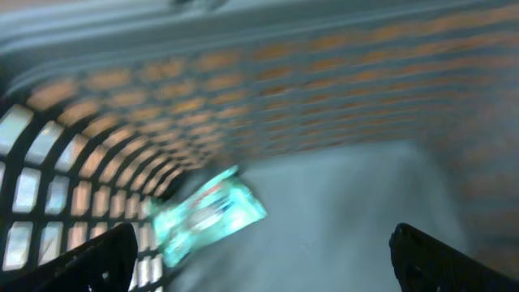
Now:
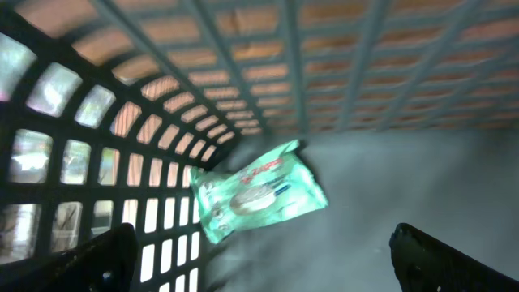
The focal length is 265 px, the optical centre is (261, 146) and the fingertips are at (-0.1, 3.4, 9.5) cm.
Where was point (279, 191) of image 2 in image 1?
[221, 210]
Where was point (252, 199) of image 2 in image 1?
[200, 221]
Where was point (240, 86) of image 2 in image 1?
[180, 129]
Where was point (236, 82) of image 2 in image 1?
[177, 127]
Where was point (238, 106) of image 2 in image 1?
[182, 144]
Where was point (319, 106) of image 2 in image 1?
[250, 139]
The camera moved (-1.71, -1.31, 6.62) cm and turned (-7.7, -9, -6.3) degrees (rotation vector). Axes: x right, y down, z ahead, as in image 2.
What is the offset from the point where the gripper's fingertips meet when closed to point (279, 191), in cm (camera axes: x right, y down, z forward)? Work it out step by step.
Same point in image 1: (221, 210)
Lens distortion: small
Corrected for the turn = (221, 210) rotated by (7.7, 9, 6.3) degrees = (259, 170)
Disparity in y = 170 - 191 = -21 px
Pixels from centre = 170 - 146 = 24 px
Depth = (focal length * move down - pixels from centre * move ahead) / disparity = (265 * (-1.31) - 24 * 6.62) / (-21) = (-347.15 - 158.88) / (-21) = -506.03 / (-21) = 24.1 cm
Right of the camera = (x - centre x) * depth / focal length = (279 - 261) * 24.1 / 265 = 1.6 cm
Down from the camera = (y - centre y) * depth / focal length = (191 - 146) * 24.1 / 265 = 4.1 cm
Offset = (right, down, depth) - fingertips = (1.6, 4.1, 24.1) - (-0.1, 3.4, 9.5) = (1.7, 0.7, 14.6) cm
Between the fingers? no
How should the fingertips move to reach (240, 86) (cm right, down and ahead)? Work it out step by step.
Same point in image 1: (180, 129)
Lens distortion: small
Corrected for the turn = (180, 129) rotated by (7.7, 9, 6.3) degrees = (227, 87)
Disparity in x = 227 - 240 = -13 px
Pixels from centre = 227 - 261 = -34 px
Depth = (focal length * move right - pixels from centre * move ahead) / disparity = (265 * (-1.71) - (-34) * 6.62) / (-13) = (-453.15 - (-225.08)) / (-13) = -228.07 / (-13) = 17.5 cm
Right of the camera = (x - centre x) * depth / focal length = (240 - 261) * 17.5 / 265 = -1.4 cm
Down from the camera = (y - centre y) * depth / focal length = (86 - 146) * 17.5 / 265 = -4.0 cm
Offset = (right, down, depth) - fingertips = (-1.4, -4.0, 17.5) - (-0.1, 3.4, 9.5) = (-1.3, -7.4, 8.0) cm
Between the fingers? no
